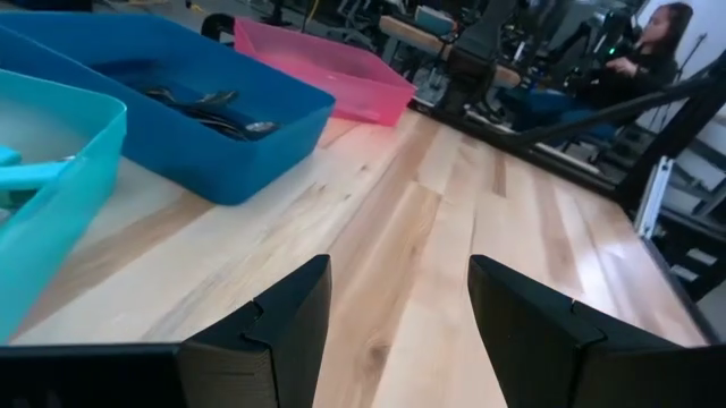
[request] point (153, 39) vs point (399, 251), which is further away
[reply] point (153, 39)
[request] Tell me the distance from the viewpoint to point (707, 178). Measure in cm. Roughly is fine. Just the number.
[reply] 329
[request] So how far away from us is point (150, 28) in this picture? Measure in cm. Roughly is fine. Just the number.
[reply] 42
[request] Could you tell me how far apart point (496, 366) and point (194, 204) really are? Measure in cm. Roughly is fine. Just the number.
[reply] 27
[request] which is deeper point (617, 200) or point (496, 366)
[reply] point (617, 200)
[request] Find the distance between point (153, 39) and point (617, 200). Measure in cm. Roughly is fine. Just the number.
[reply] 78
[request] Point (194, 204) — depth? Measure in cm. Roughly is fine. Just the number.
[reply] 29
